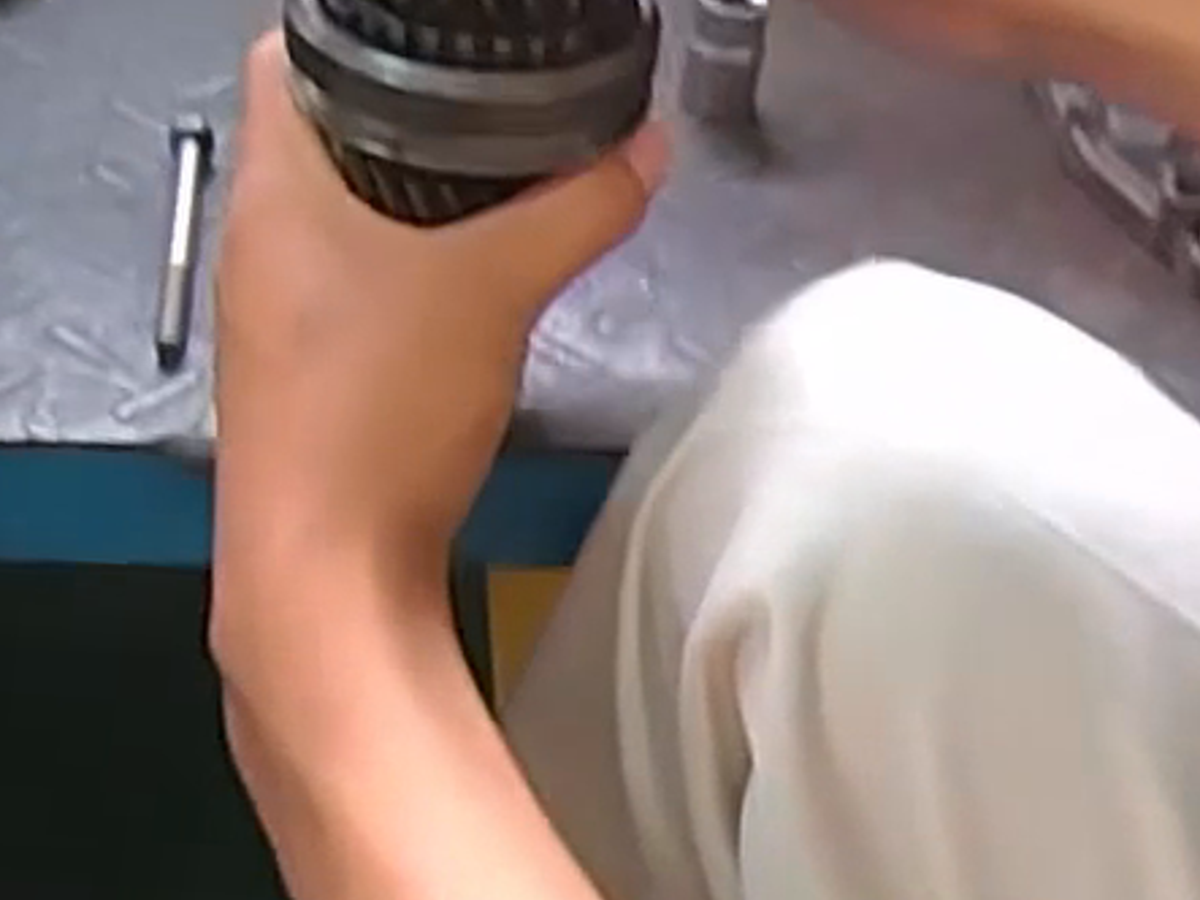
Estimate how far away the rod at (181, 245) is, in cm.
47.3
